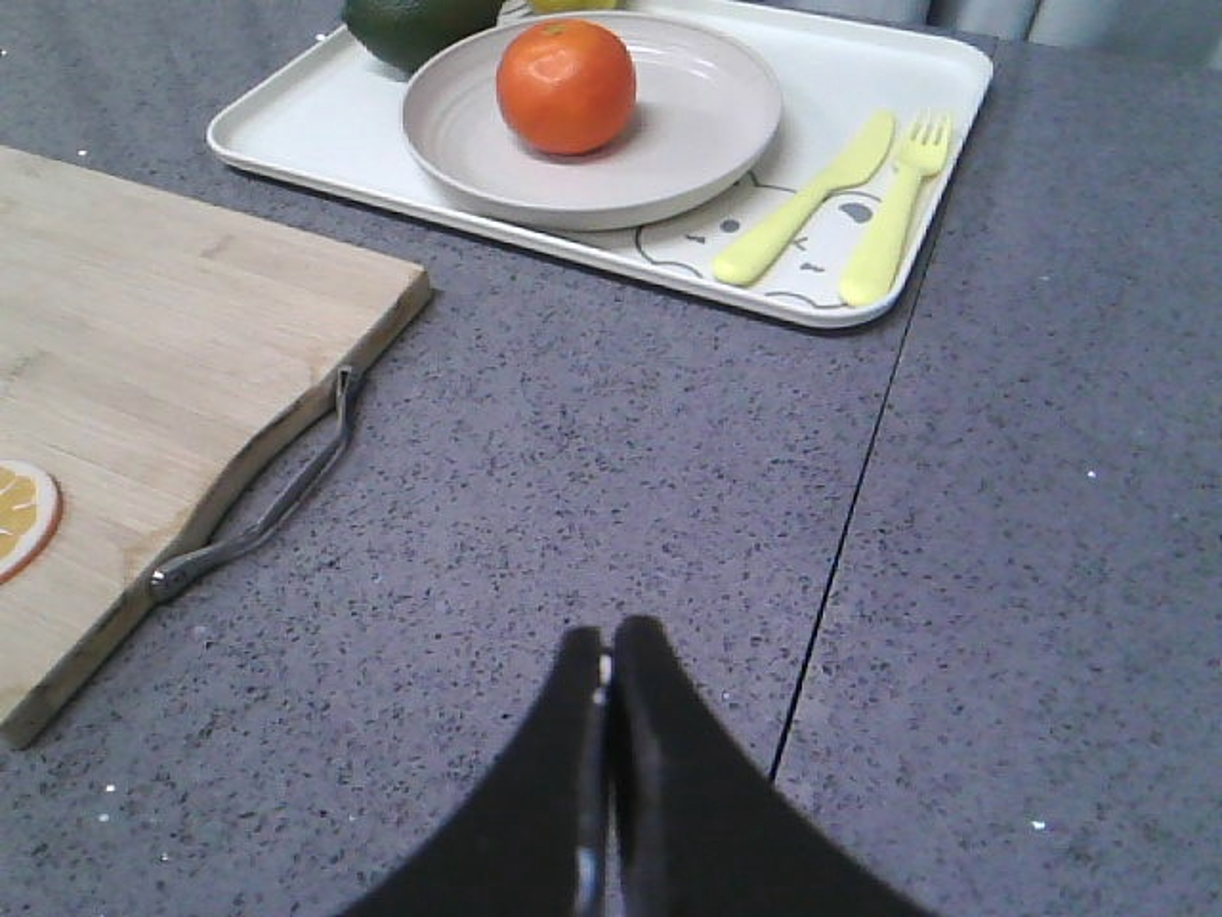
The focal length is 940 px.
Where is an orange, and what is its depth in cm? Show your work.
Location: (566, 75)
Edges: (497, 85), (634, 85)
Apparent size = 634 - 497 = 137 px
Physical size ≈ 6.9 cm
Distance from the camera = focal length * physical size / apparent size = 940 * 6.9 / 137 = 47.3 cm
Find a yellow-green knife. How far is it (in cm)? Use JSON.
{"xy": [739, 266], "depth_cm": 42.6}
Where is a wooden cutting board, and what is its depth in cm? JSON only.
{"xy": [180, 333], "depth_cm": 39.8}
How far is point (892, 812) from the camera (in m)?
0.271
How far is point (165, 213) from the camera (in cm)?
45.7
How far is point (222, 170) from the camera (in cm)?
51.1
